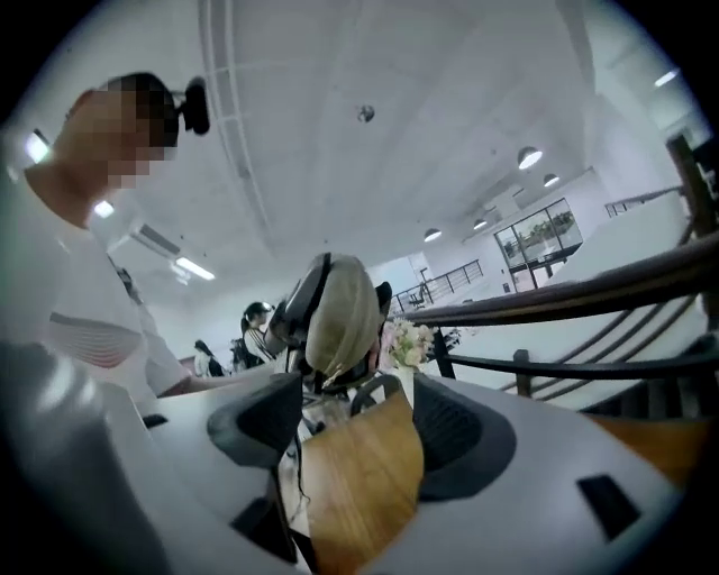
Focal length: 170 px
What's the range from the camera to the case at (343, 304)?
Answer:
0.4 feet
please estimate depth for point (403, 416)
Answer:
1.6 feet
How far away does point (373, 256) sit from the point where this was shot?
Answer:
15.9 feet
